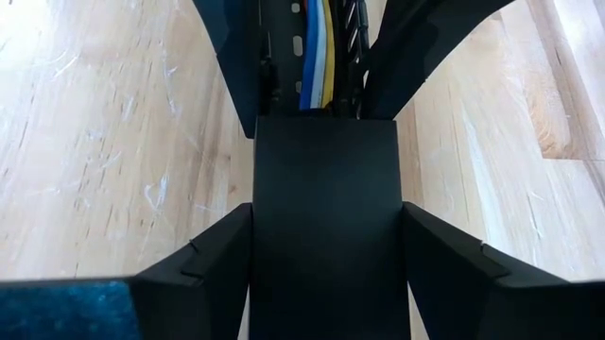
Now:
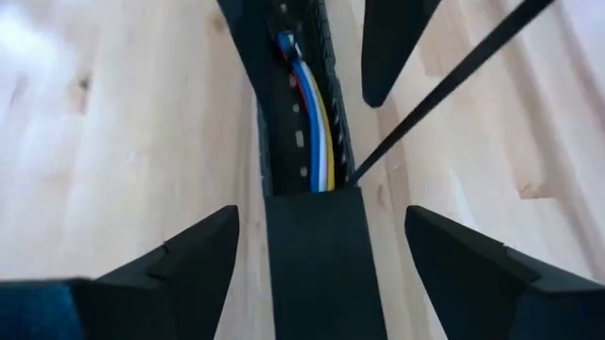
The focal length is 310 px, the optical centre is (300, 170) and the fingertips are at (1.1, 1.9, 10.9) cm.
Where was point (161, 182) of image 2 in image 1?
[109, 94]
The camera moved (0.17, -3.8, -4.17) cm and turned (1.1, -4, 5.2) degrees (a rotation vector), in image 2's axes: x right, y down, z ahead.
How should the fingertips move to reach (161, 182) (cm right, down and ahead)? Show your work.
Match in image 1: (109, 94)
Lens distortion: small
Corrected for the turn = (109, 94) rotated by (-1.1, 4, -5.2) degrees = (133, 119)
Disparity in y = 119 − 182 = -63 px
Pixels from centre = 119 − 170 = -51 px
Depth = (focal length × move down − pixels from centre × move ahead) ÷ disparity = (310 × (-3.8) − (-51) × (-4.17)) ÷ (-63) = (-1178 − 212.67) ÷ (-63) = -1390.67 ÷ (-63) = 22.1 cm
Right of the camera = (x − centre x) × depth ÷ focal length = (161 − 300) × 22.1 ÷ 310 = -9.9 cm
Down from the camera = (y − centre y) × depth ÷ focal length = (182 − 170) × 22.1 ÷ 310 = 0.9 cm
Offset = (right, down, depth) − fingertips = (-9.9, 0.9, 22.1) − (1.1, 1.9, 10.9) = (-11.0, -1.0, 11.2) cm
Between the fingers? no
